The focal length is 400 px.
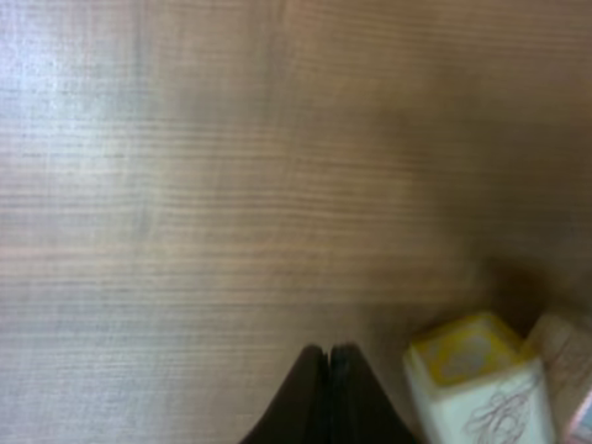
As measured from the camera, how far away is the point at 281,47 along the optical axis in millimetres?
116

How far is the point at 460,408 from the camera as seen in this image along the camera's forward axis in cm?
10.4

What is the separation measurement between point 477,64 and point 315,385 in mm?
104

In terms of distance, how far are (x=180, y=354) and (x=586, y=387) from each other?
12.1 centimetres

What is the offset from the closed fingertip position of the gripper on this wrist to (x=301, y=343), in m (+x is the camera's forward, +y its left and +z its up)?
(0.037, 0.006, -0.006)

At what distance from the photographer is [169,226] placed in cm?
12.4

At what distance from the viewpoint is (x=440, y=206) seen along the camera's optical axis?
0.407ft

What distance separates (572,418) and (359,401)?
8.4 cm

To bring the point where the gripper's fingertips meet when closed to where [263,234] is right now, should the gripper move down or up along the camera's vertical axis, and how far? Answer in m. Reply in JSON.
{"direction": "up", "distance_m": 0.030}

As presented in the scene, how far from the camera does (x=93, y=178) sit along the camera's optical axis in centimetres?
12.1

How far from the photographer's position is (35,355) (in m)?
0.130

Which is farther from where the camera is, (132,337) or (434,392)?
(132,337)

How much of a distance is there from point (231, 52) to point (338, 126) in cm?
3.7

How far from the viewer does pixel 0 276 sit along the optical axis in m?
0.126

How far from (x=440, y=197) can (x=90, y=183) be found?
0.105 m

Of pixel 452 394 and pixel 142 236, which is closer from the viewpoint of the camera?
pixel 452 394

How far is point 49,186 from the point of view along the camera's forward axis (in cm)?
12.1

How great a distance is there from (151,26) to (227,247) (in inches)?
2.59

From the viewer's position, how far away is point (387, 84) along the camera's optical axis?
4.63 inches

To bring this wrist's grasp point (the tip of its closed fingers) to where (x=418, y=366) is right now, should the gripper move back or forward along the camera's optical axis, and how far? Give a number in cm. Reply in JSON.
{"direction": "forward", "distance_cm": 2.6}

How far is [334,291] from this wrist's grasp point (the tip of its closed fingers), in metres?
0.036

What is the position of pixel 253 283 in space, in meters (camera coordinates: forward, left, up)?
(0.128, 0.013, -0.019)

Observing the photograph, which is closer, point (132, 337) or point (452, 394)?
point (452, 394)

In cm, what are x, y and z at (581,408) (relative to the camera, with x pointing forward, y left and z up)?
(10.5, -8.1, -5.3)

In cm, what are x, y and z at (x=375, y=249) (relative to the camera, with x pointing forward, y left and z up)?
(12.6, -2.6, -0.9)
